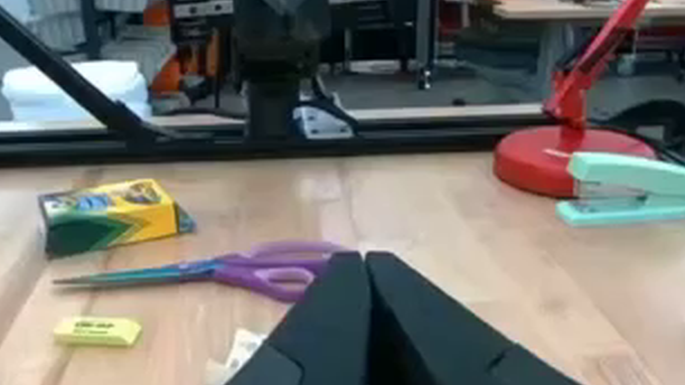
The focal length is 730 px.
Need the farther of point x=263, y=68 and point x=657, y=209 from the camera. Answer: point x=263, y=68
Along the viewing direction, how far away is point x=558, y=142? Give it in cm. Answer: ~71.4 cm
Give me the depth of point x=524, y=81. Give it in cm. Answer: ~353.0 cm
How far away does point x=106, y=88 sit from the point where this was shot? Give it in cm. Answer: ~212.8 cm
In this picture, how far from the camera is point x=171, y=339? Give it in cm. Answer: ~44.2 cm
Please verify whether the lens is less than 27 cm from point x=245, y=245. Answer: no
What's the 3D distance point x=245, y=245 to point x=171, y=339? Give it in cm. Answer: ~13.7 cm
